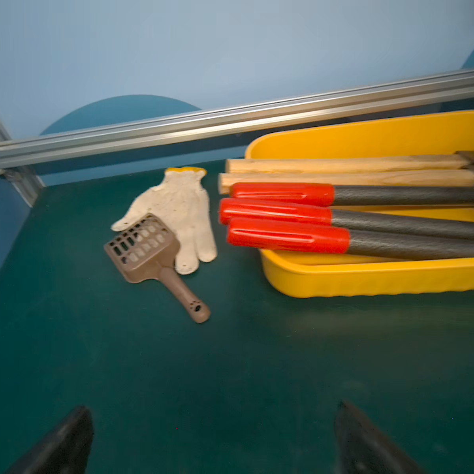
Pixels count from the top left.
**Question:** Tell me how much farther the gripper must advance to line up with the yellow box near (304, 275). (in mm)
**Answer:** 153 mm

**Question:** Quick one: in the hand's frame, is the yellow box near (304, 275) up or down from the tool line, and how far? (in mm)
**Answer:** down by 39 mm

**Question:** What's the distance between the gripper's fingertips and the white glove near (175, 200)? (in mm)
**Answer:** 353 mm

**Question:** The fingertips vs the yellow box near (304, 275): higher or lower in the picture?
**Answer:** lower

